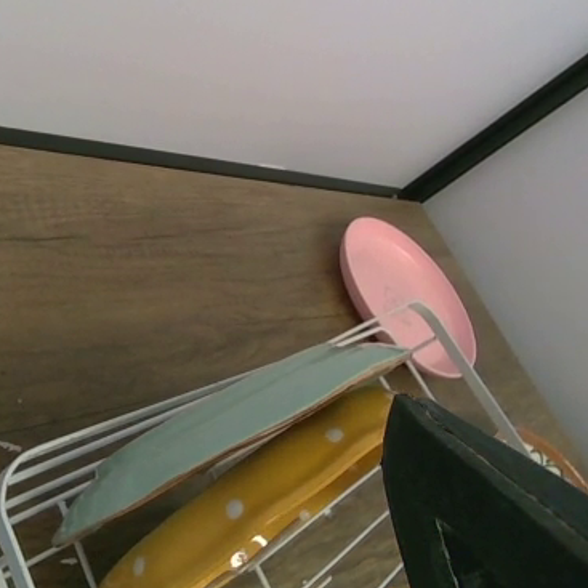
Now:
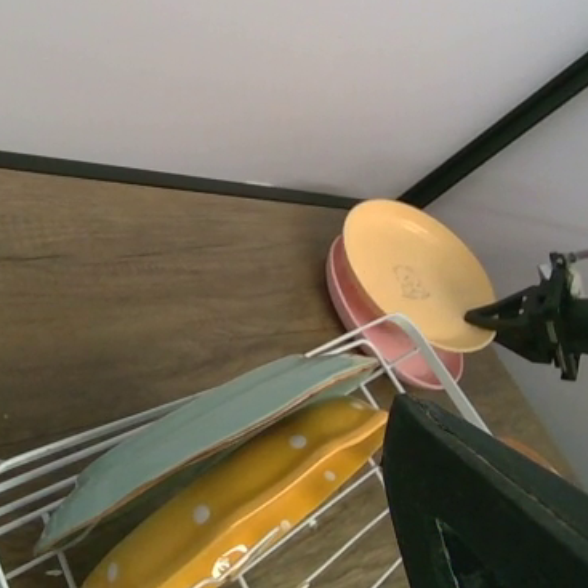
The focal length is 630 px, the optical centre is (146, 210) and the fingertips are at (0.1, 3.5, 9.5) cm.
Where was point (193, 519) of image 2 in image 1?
[226, 514]
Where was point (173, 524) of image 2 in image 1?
[205, 519]
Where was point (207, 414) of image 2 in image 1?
[238, 405]
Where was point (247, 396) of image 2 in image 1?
[282, 386]
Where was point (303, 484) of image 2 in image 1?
[341, 479]
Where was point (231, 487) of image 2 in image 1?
[265, 482]
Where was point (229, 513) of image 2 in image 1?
[264, 509]
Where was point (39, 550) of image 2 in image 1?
[59, 541]
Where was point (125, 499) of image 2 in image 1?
[154, 493]
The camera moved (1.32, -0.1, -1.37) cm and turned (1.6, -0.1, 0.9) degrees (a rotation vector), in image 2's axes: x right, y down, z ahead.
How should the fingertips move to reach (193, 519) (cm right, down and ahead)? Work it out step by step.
Match in image 1: (226, 514)
Lens distortion: small
Corrected for the turn = (226, 514) rotated by (-1.6, 0.1, -0.9) degrees = (233, 535)
Disparity in x = 233 - 193 = 40 px
Pixels from centre = 233 - 146 = 87 px
Depth = (focal length × move right - pixels from centre × move ahead) / disparity = (630 × 1.32 - 87 × (-1.37)) / 40 = (831.6 - (-119.19)) / 40 = 950.79 / 40 = 23.8 cm
Right of the camera = (x - centre x) × depth / focal length = (193 - 146) × 23.8 / 630 = 1.8 cm
Down from the camera = (y - centre y) × depth / focal length = (519 - 210) × 23.8 / 630 = 11.7 cm
From the fingertips = (right, down, depth) - fingertips = (1.8, 11.7, 23.8) - (0.1, 3.5, 9.5) = (1.7, 8.2, 14.3) cm
If I closed now, would that point be between the fingertips? no
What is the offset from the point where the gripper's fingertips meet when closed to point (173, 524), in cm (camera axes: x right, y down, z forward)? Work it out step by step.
Match in image 1: (205, 519)
Lens distortion: small
Corrected for the turn = (205, 519) rotated by (-1.6, 0.1, -0.9) degrees = (212, 540)
Disparity in x = 212 - 173 = 39 px
Pixels from centre = 212 - 146 = 66 px
Depth = (focal length × move right - pixels from centre × move ahead) / disparity = (630 × 1.32 - 66 × (-1.37)) / 39 = (831.6 - (-90.42)) / 39 = 922.02 / 39 = 23.6 cm
Right of the camera ≈ 1.1 cm
Down from the camera ≈ 11.9 cm
From the fingertips = (right, down, depth) - fingertips = (1.1, 11.9, 23.6) - (0.1, 3.5, 9.5) = (1.0, 8.4, 14.1) cm
If I closed now, would that point be between the fingertips? no
